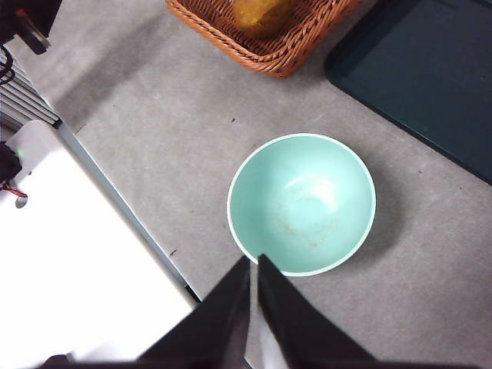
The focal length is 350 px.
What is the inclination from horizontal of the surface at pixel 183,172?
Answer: around 0 deg
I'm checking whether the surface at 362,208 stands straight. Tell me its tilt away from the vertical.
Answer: around 30 deg
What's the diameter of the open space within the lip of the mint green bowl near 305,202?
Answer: around 11 centimetres
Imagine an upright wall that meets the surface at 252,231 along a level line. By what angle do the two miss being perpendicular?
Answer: around 60 deg
